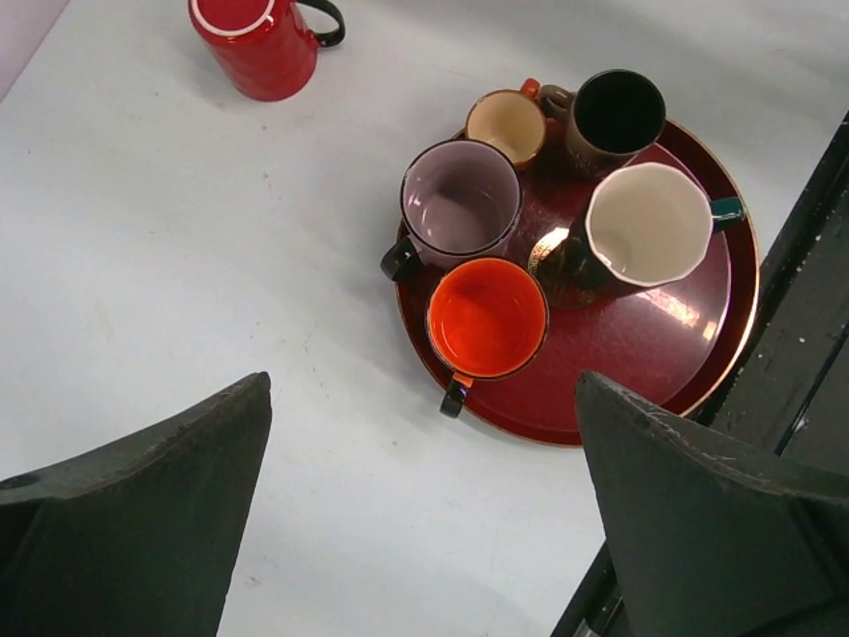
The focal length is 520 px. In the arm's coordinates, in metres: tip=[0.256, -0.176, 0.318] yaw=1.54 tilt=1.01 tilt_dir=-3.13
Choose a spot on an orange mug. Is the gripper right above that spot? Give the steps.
Orange mug: pixel (487, 308)
Where the gripper would land: (451, 387)
Gap right in the image ≈ 0.030 m
Gap up in the image ≈ 0.067 m
Image right, in the arm's axes = (cos(yaw), sin(yaw)) = (cos(1.54), sin(1.54)) = (0.031, 1.000)
Image up, in the arm's axes = (-sin(yaw), cos(yaw)) = (-1.000, 0.031)
Move = gap right * image right + gap up * image up = 0.030 * (0.031, 1.000) + 0.067 * (-1.000, 0.031) = (-0.066, 0.032) m
Goal = tip + move = (0.256, -0.176) + (-0.066, 0.032) = (0.190, -0.144) m
Distance to move = sqrt((-0.066)^2 + 0.032^2) = 0.073 m
Lined up (within 0.02 m)? 0.073 >= 0.02, so no
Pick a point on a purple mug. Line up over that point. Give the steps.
Purple mug: pixel (460, 191)
Where the gripper would land: (451, 387)
Gap right in the image ≈ 0.010 m
Gap up in the image ≈ 0.170 m
Image right, in the arm's axes = (cos(yaw), sin(yaw)) = (cos(1.54), sin(1.54)) = (0.031, 1.000)
Image up, in the arm's axes = (-sin(yaw), cos(yaw)) = (-1.000, 0.031)
Move = gap right * image right + gap up * image up = 0.010 * (0.031, 1.000) + 0.170 * (-1.000, 0.031) = (-0.170, 0.015) m
Goal = tip + move = (0.256, -0.176) + (-0.170, 0.015) = (0.086, -0.161) m
Distance to move = sqrt((-0.170)^2 + 0.015^2) = 0.171 m
Lined up before moving (within 0.02 m)? 0.171 >= 0.02, so no
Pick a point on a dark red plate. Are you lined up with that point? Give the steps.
Dark red plate: pixel (667, 341)
Where the gripper would land: (451, 387)
Gap right in the image ≈ 0.185 m
Gap up in the image ≈ 0.037 m
Image right, in the arm's axes = (cos(yaw), sin(yaw)) = (cos(1.54), sin(1.54)) = (0.031, 1.000)
Image up, in the arm's axes = (-sin(yaw), cos(yaw)) = (-1.000, 0.031)
Move = gap right * image right + gap up * image up = 0.185 * (0.031, 1.000) + 0.037 * (-1.000, 0.031) = (-0.031, 0.186) m
Goal = tip + move = (0.256, -0.176) + (-0.031, 0.186) = (0.225, 0.010) m
Distance to move = sqrt((-0.031)^2 + 0.186^2) = 0.189 m
Lined up (within 0.02 m)? 0.189 >= 0.02, so no
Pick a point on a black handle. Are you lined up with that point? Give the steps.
Black handle: pixel (399, 262)
Where the gripper would land: (451, 387)
Gap right in the image ≈ -0.037 m
Gap up in the image ≈ 0.094 m
Image right, in the arm's axes = (cos(yaw), sin(yaw)) = (cos(1.54), sin(1.54)) = (0.031, 1.000)
Image up, in the arm's axes = (-sin(yaw), cos(yaw)) = (-1.000, 0.031)
Move = gap right * image right + gap up * image up = -0.037 * (0.031, 1.000) + 0.094 * (-1.000, 0.031) = (-0.095, -0.034) m
Goal = tip + move = (0.256, -0.176) + (-0.095, -0.034) = (0.161, -0.210) m
Distance to move = sqrt((-0.095)^2 + (-0.034)^2) = 0.101 m
Lined up (within 0.02 m)? 0.101 >= 0.02, so no
